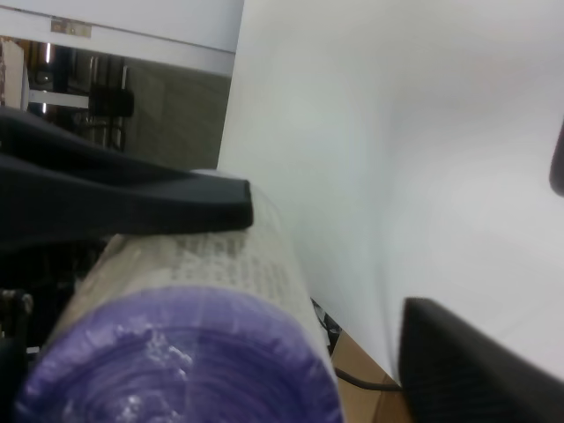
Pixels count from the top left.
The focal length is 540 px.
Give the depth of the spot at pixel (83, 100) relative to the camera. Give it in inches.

137.0 inches.

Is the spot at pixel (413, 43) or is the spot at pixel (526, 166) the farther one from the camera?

The spot at pixel (413, 43).

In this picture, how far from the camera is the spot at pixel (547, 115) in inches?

12.1 inches.

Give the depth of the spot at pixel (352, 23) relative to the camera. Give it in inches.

18.4 inches.

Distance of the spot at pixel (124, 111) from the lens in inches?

134.8 inches.

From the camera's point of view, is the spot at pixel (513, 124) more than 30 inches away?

No.

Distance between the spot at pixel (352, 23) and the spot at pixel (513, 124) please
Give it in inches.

7.8 inches.

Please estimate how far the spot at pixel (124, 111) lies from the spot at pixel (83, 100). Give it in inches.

11.6 inches.

